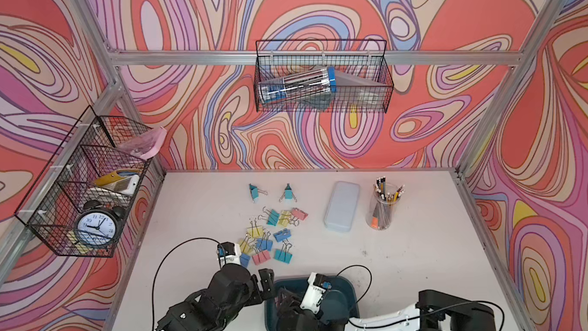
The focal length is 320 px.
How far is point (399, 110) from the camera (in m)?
1.071
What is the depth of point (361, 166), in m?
1.252
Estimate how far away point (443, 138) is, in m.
1.170
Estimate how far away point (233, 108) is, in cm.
106.6
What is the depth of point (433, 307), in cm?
48.2
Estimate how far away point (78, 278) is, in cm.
81.3
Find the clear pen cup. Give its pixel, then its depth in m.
(384, 197), 0.933 m
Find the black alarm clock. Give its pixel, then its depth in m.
(96, 227), 0.686 m
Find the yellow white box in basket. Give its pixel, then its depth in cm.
(126, 182), 75.2 cm
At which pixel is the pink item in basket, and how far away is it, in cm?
(145, 145), 78.6 cm
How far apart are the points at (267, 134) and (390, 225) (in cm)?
53.6
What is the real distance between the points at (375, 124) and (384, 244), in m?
0.423
